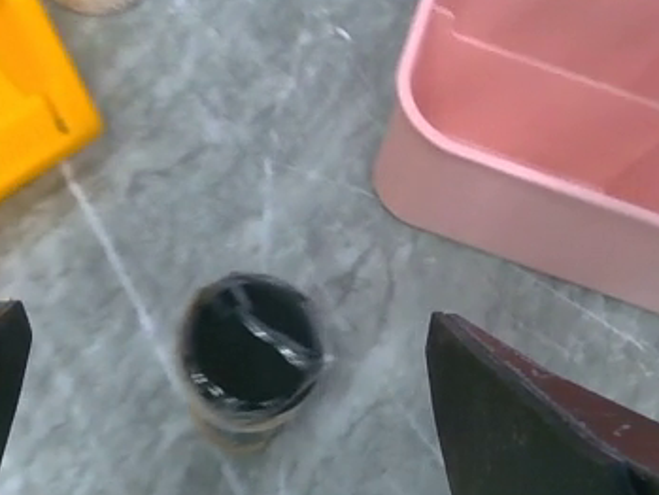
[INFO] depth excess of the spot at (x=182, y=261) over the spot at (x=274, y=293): 109 millimeters.
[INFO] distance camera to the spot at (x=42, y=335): 295 millimeters.
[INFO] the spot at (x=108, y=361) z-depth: 296 millimeters.
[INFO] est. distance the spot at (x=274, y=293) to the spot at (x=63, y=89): 141 millimeters.
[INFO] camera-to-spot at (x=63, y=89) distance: 285 millimeters.
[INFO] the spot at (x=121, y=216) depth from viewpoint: 320 millimeters.
